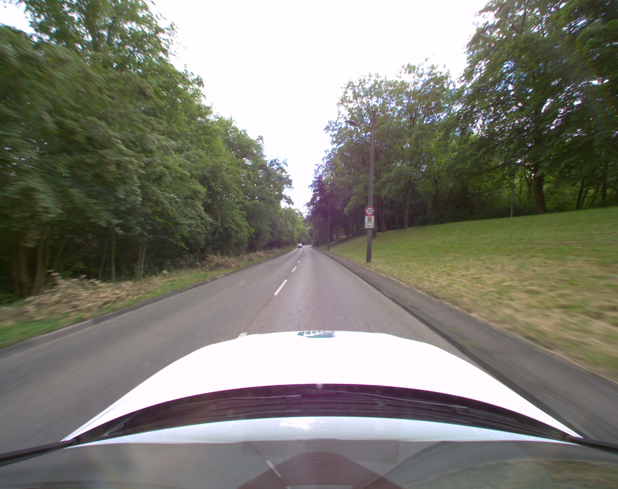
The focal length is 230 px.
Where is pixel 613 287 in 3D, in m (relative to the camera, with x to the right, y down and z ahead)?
(5.60, 0.81, 4.32)

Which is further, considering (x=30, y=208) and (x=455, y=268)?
(x=455, y=268)

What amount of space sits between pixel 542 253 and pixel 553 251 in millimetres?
293

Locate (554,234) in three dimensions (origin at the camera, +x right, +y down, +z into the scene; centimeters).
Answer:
(899, -30, 863)

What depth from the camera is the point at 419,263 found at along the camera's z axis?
10571mm

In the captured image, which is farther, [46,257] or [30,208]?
[46,257]

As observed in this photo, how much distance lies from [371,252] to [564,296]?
16.8 metres

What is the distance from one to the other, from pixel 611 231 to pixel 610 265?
337 centimetres

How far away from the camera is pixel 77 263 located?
7.90m

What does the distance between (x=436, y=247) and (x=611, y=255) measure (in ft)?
26.2

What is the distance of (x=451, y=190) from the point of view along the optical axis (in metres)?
33.7

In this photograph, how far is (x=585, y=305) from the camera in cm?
399

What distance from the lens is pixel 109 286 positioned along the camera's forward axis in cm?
610

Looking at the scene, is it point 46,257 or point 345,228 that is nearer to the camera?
point 46,257

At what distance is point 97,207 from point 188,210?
4.91 m

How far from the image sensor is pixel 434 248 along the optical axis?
44.1ft

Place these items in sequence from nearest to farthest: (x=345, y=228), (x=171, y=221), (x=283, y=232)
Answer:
(x=171, y=221) < (x=283, y=232) < (x=345, y=228)

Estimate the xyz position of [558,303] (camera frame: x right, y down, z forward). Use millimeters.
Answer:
(4546, 1100, 4278)

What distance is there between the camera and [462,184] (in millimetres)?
29275

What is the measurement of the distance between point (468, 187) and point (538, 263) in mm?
29219

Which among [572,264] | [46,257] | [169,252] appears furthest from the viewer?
[169,252]

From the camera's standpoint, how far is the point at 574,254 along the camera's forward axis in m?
6.31

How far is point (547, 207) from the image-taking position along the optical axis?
20.5 meters
